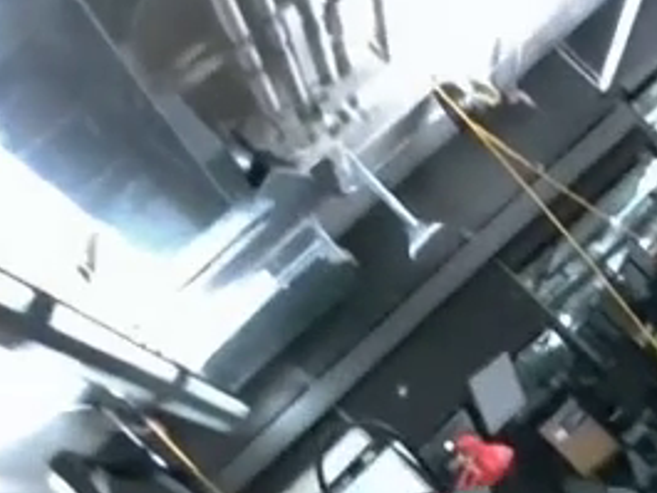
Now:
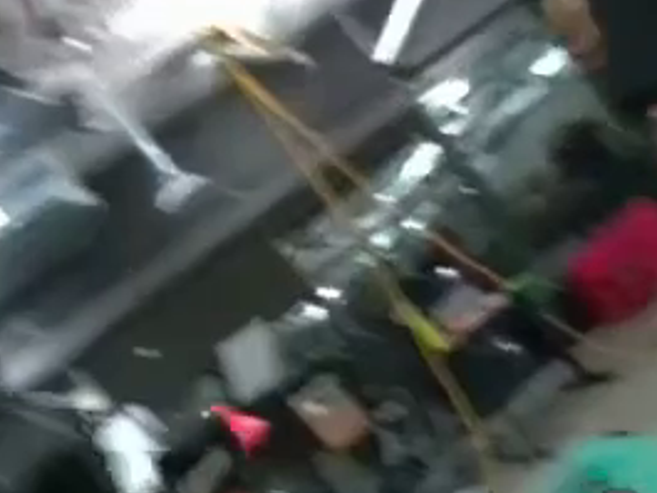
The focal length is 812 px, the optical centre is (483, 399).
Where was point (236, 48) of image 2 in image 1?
[463, 98]
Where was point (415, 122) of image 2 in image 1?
[643, 141]
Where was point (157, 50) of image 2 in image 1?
[396, 113]
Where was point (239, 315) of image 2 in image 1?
[488, 350]
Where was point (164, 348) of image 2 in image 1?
[419, 385]
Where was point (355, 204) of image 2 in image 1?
[588, 231]
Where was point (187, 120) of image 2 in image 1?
[422, 173]
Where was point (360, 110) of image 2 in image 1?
[585, 138]
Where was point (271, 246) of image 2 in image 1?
[514, 281]
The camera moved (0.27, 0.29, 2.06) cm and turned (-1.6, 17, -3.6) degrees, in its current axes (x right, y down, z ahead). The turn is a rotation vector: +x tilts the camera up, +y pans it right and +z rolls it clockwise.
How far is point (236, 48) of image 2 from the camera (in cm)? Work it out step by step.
Same point in image 1: (463, 98)
Lens distortion: small
Corrected for the turn = (463, 98) rotated by (1.6, -17, 3.6) degrees = (233, 47)
Disparity in x = 233 - 236 = -3 px, too small to triangulate
Depth by eye ≈ 429.4 cm
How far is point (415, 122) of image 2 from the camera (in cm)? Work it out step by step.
Same point in image 1: (643, 141)
Lens distortion: small
Corrected for the turn = (643, 141) rotated by (1.6, -17, 3.6) degrees = (417, 123)
Disparity in x = 417 - 415 = 2 px, too small to triangulate
Depth by eye ≈ 481.6 cm
